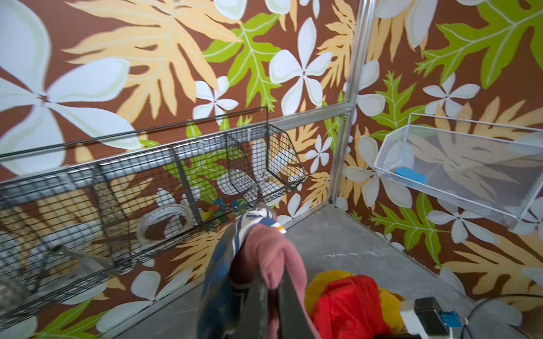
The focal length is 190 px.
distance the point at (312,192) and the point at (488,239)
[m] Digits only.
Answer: 0.494
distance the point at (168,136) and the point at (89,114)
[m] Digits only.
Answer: 0.116
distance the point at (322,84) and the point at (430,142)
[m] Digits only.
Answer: 0.334
